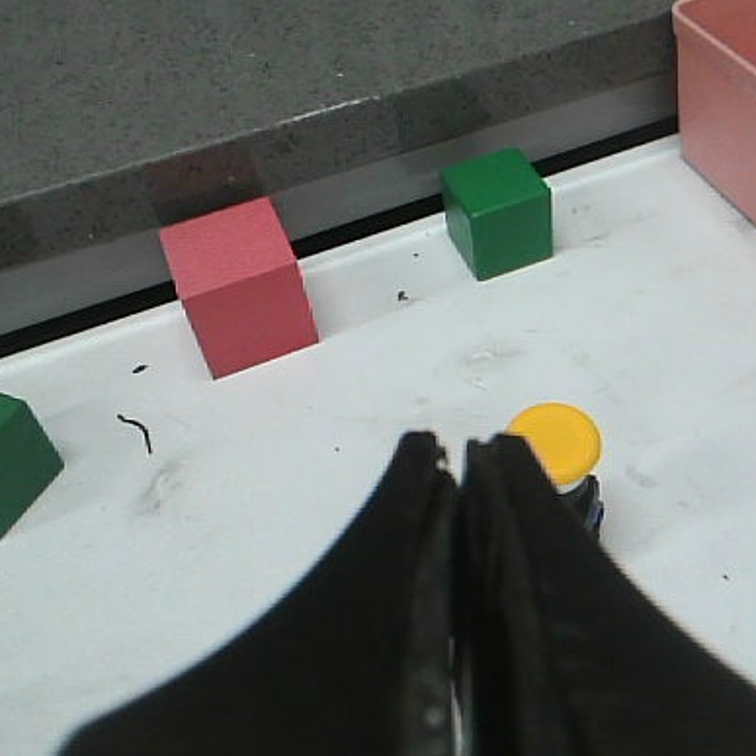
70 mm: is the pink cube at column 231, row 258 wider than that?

no

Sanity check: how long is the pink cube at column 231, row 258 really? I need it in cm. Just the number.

8.1

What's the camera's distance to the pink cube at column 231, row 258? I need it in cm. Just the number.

48.2

